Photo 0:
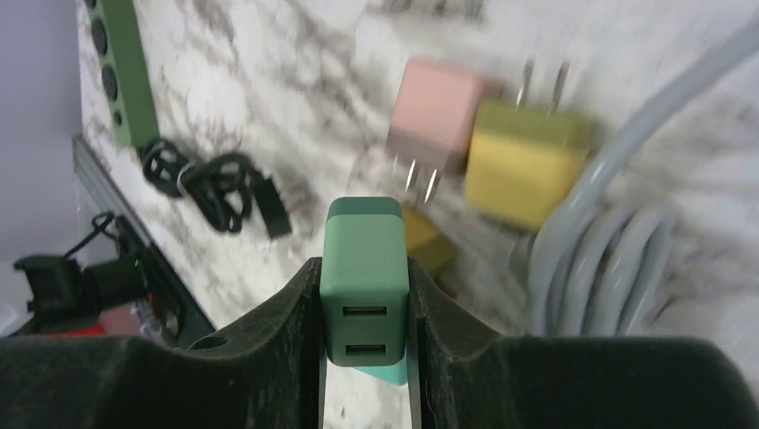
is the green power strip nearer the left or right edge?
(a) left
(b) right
(a)
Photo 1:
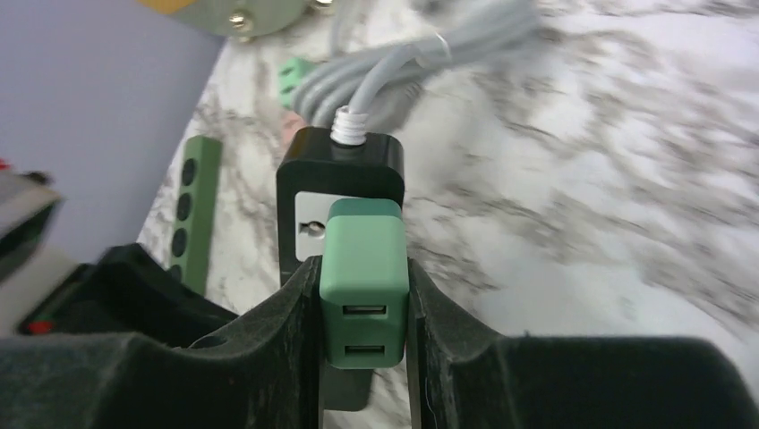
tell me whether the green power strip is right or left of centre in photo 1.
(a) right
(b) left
(b)
